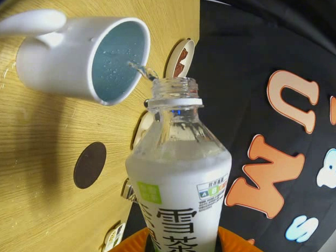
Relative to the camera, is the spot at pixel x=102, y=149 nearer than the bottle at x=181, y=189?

No.

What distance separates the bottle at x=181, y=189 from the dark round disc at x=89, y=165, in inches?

The estimated distance from the dark round disc at x=89, y=165 to the bottle at x=181, y=189 is 12.7 in.

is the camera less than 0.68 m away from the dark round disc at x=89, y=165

Yes.

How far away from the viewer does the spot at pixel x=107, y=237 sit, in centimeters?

The camera is separated from the spot at pixel x=107, y=237 by 50.6 cm.

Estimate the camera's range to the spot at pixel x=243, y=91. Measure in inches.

The z-distance from the camera to the spot at pixel x=243, y=91 is 29.8 in.

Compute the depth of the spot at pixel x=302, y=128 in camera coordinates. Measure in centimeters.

From the viewpoint of this photo, the spot at pixel x=302, y=128 is 70.0 cm away.

